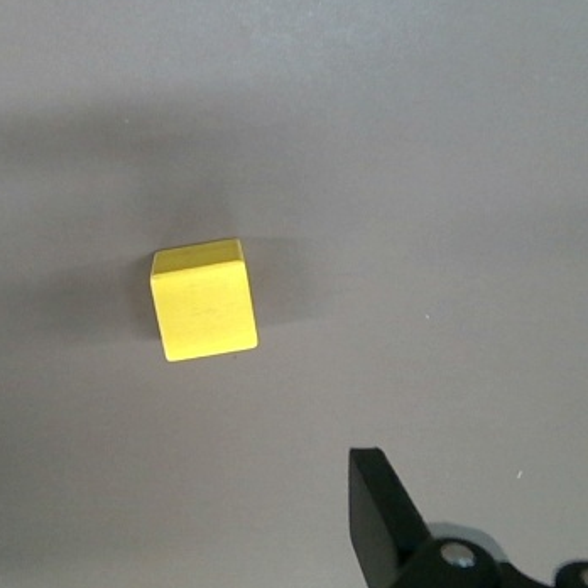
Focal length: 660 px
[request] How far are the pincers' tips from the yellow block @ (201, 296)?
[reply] approximately 181 millimetres
